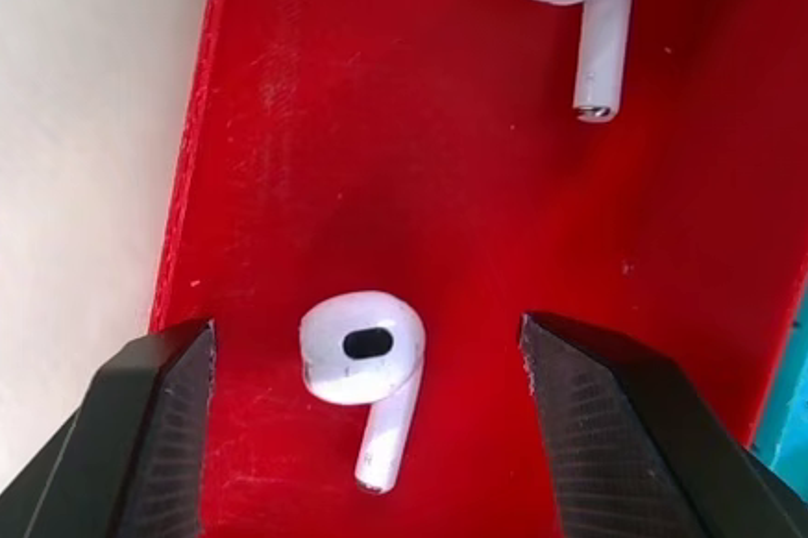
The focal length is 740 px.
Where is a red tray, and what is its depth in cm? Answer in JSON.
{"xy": [385, 139], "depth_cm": 11.2}
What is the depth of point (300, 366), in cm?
11.7
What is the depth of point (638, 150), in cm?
11.8
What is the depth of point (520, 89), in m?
0.113
